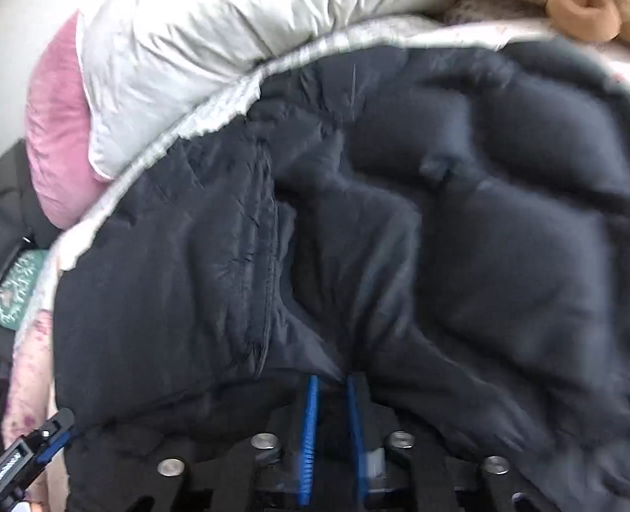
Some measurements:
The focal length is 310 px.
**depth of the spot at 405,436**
It's roughly 6.9 centimeters from the lens.

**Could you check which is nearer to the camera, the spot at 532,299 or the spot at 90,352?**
The spot at 532,299 is nearer the lens.

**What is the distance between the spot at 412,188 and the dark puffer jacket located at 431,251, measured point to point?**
Somewhere around 3.8 centimeters.

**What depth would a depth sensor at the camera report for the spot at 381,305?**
I'd estimate 11.5 centimeters.

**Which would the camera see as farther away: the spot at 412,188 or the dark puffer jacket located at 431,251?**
The spot at 412,188 is further.

